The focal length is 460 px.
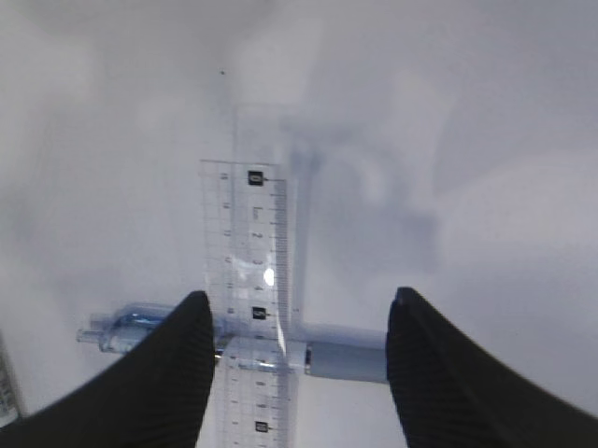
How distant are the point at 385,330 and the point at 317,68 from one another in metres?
0.099

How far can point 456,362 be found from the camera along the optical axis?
0.269 feet

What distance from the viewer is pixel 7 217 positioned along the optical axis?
19.0 cm

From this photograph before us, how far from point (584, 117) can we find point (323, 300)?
4.23 inches

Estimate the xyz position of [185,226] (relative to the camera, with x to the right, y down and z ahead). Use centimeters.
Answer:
(-4.5, 0.8, 17.8)

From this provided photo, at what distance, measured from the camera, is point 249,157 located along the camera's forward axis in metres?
0.169

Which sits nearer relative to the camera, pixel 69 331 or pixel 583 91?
pixel 583 91

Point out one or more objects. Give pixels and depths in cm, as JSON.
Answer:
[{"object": "ruler", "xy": [248, 309], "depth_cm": 16.4}]

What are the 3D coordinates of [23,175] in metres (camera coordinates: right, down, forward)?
(-0.111, -0.012, 0.185)

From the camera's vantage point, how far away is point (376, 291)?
17.0 centimetres

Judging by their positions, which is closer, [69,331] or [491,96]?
[491,96]

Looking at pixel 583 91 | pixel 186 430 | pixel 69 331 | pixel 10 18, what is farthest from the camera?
pixel 69 331

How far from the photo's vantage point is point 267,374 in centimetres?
17.3

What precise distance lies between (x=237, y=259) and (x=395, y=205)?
59mm

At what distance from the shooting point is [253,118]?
16.6 cm

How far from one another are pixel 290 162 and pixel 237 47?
0.044 m

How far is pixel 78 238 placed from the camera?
0.186 metres

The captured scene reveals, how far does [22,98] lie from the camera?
0.588 ft
